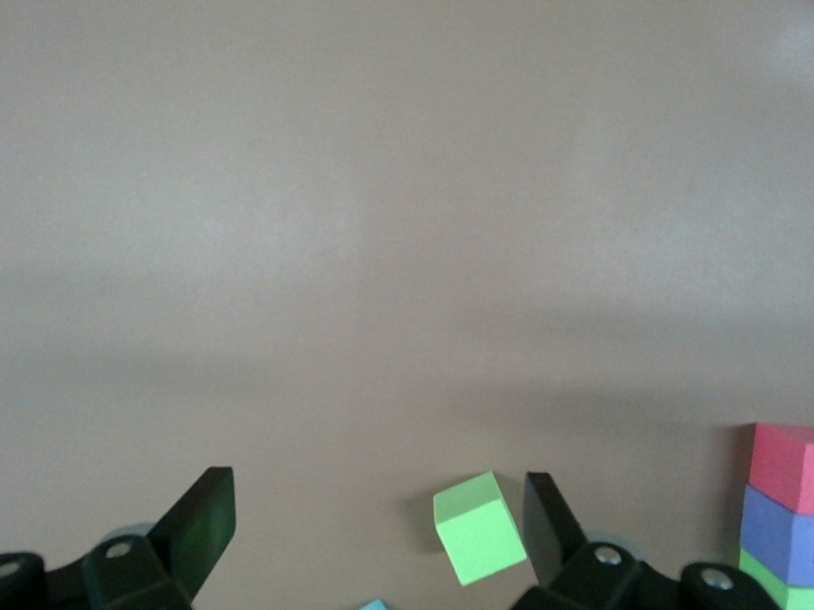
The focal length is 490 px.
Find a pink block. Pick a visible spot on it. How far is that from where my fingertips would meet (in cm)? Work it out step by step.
Where the fingertips would meet: at (380, 496), depth ~ 16.4 cm
Pink block: at (781, 473), depth ~ 41.8 cm
Forward = object depth - fingertip depth = 41.8 - 16.4 = 25.4 cm
Right of the fingertips ~ 32.8 cm
Down from the fingertips ~ 7.7 cm
Total distance = sqrt(forward**2 + right**2 + down**2) = sqrt(25.4**2 + 32.8**2 + 7.7**2) = 42.2 cm
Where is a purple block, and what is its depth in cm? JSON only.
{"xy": [776, 534], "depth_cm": 41.9}
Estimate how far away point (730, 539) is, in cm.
46.5
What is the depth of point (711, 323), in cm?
44.7
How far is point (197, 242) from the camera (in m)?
0.454
